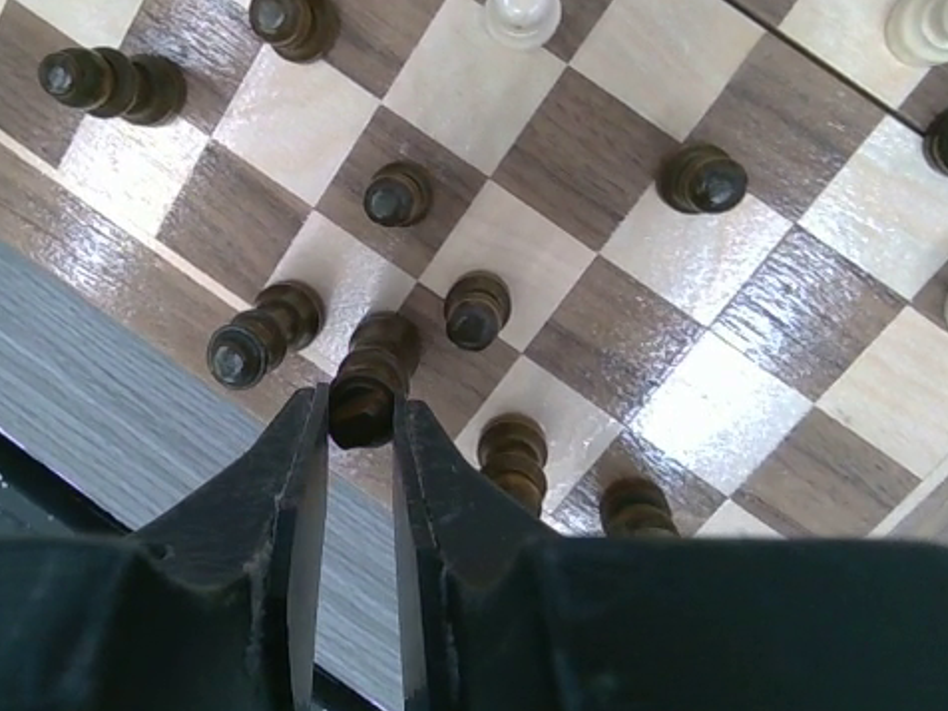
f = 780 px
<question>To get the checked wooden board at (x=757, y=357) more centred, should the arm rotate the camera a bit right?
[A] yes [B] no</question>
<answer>A</answer>
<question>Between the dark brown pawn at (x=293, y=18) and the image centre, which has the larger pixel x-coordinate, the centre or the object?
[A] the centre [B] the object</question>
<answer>A</answer>
